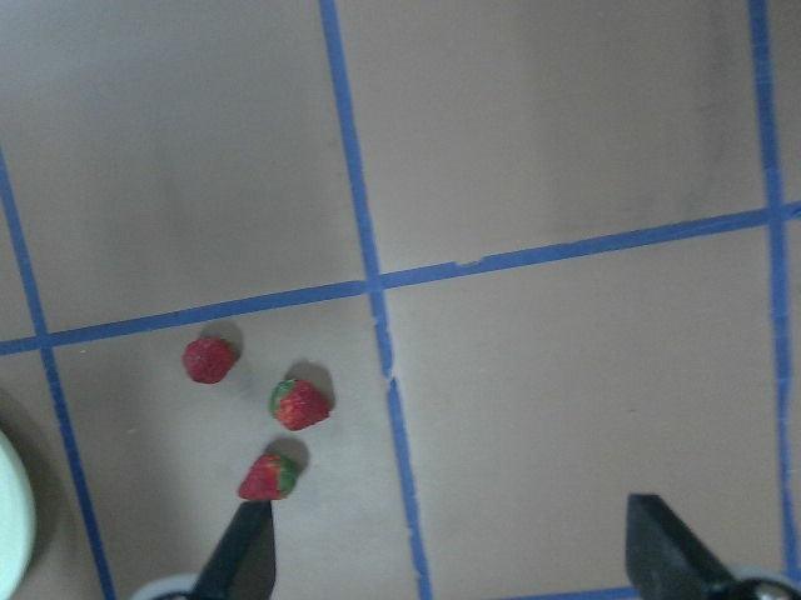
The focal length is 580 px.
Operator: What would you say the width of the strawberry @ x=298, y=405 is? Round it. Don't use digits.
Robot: Three centimetres
